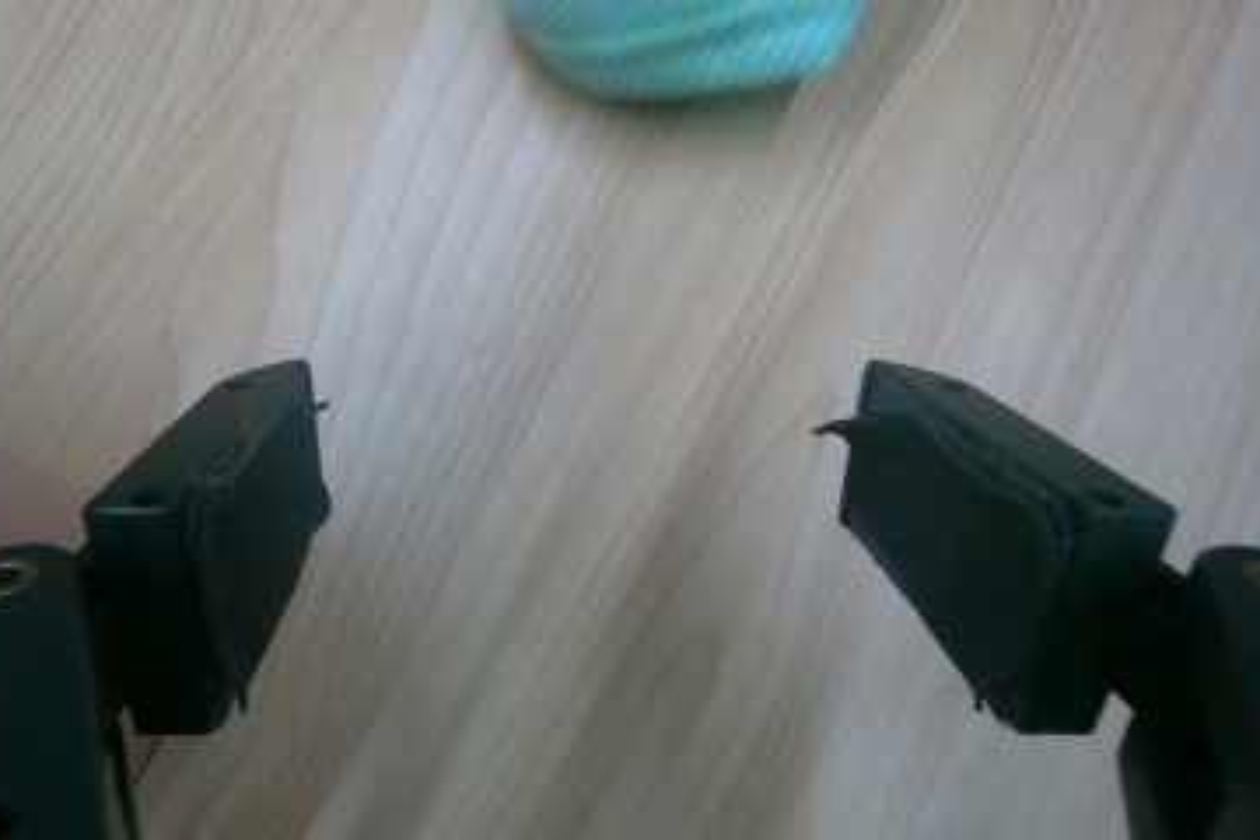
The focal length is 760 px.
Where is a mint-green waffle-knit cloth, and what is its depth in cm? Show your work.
Location: (635, 50)
Edges: (540, 50), (841, 50)
Size in the image = 841 - 540 = 301 px
Real size ≈ 6.0 cm
Depth = focal length × real size / size in the image = 760 × 6.0 / 301 = 15.1 cm
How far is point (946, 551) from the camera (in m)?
0.09
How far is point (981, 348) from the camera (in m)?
0.14
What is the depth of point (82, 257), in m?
0.18
